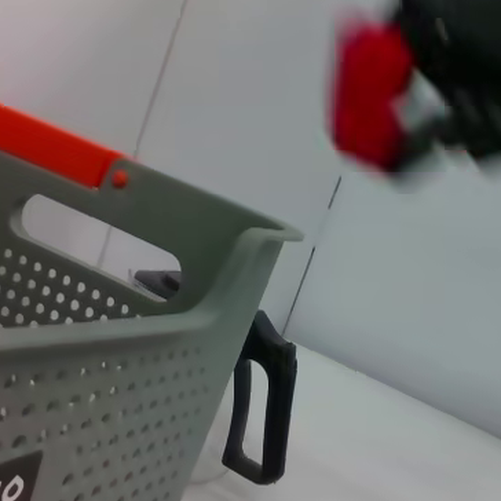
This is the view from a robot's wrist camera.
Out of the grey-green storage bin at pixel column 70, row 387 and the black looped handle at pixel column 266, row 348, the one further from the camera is the black looped handle.
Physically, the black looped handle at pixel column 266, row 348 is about 9.9 centimeters in length.
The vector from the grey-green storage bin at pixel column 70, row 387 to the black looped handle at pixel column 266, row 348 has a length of 25.3 centimeters.
